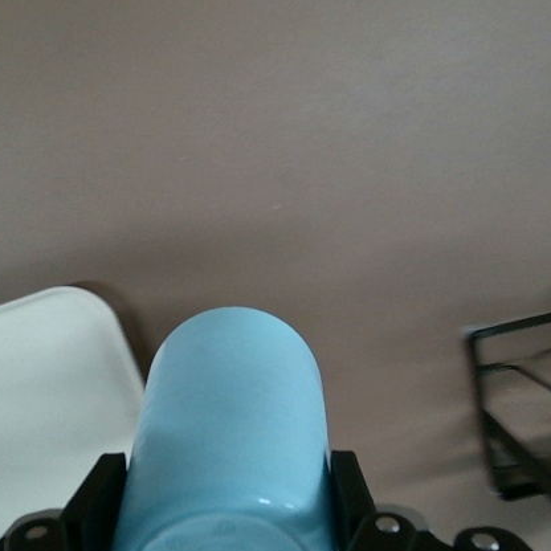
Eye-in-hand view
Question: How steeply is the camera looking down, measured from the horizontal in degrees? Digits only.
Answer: 79

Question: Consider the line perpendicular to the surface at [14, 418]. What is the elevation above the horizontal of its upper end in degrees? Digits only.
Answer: 90

